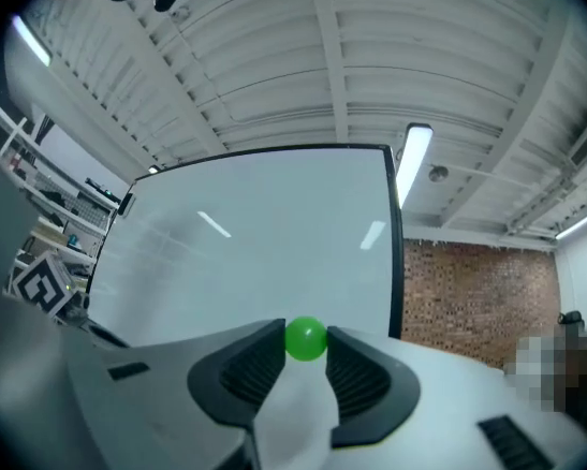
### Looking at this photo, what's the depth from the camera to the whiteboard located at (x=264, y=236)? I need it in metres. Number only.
0.32

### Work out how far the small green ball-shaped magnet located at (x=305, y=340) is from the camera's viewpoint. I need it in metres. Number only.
0.10

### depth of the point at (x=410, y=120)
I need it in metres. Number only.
1.13

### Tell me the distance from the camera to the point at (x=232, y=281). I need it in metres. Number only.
0.30

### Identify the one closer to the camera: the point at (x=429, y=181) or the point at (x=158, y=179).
point at (x=158, y=179)

